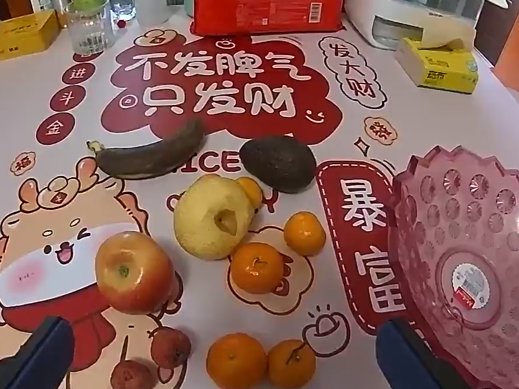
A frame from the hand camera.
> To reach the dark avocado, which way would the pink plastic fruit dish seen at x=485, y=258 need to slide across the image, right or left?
left
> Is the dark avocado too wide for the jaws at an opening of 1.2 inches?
yes
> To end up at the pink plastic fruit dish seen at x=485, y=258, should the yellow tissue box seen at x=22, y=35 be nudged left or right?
right
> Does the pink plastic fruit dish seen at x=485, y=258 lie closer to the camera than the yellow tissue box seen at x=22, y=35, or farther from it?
closer
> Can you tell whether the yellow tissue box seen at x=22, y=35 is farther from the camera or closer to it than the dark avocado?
farther
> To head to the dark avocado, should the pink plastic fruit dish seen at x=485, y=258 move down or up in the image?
up
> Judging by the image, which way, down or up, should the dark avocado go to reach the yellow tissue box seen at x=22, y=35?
up
